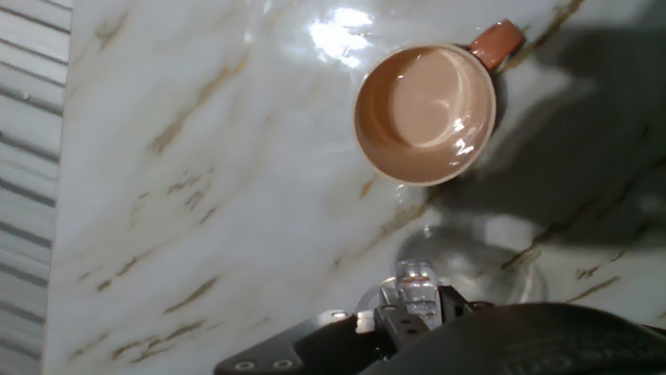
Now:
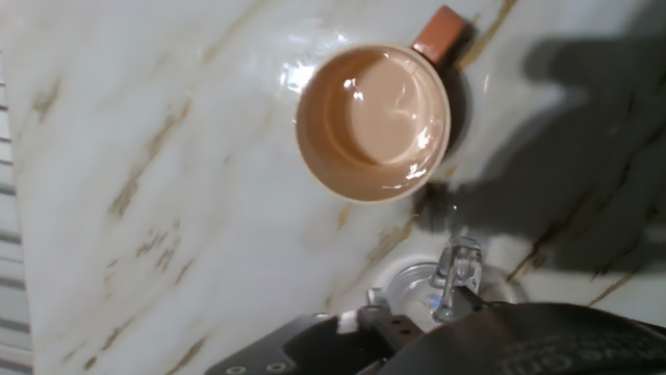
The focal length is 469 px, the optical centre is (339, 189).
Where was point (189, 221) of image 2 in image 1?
[224, 168]
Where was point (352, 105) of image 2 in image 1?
[395, 87]
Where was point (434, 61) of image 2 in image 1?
[489, 66]
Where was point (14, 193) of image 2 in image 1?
[61, 114]
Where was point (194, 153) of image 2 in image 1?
[240, 106]
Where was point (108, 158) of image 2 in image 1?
[159, 97]
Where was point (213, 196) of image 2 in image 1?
[251, 149]
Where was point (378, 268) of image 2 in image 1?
[390, 240]
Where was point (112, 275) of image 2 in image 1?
[142, 206]
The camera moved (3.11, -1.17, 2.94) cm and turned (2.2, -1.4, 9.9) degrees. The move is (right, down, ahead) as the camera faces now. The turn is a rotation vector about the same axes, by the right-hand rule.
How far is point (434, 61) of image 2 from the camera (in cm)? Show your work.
Match in image 1: (489, 66)
Lens distortion: small
Corrected for the turn = (489, 66) rotated by (-2.2, 1.4, -9.9) degrees = (478, 59)
Disparity in x = 478 - 434 = 44 px
Pixels from centre = 478 - 339 = 139 px
Depth = (focal length * move right - pixels from centre * move ahead) / disparity = (469 * 3.11 - 139 * 2.94) / 44 = (1458.59 - 408.66) / 44 = 1049.93 / 44 = 23.9 cm
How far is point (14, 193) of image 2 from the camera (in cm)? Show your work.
Match in image 1: (61, 114)
Lens distortion: small
Corrected for the turn = (61, 114) rotated by (-2.2, 1.4, -9.9) degrees = (70, 180)
Disparity in x = 70 - 14 = 56 px
Pixels from centre = 70 - 339 = -269 px
Depth = (focal length * move right - pixels from centre * move ahead) / disparity = (469 * 3.11 - (-269) * 2.94) / 56 = (1458.59 - (-790.86)) / 56 = 2249.45 / 56 = 40.2 cm
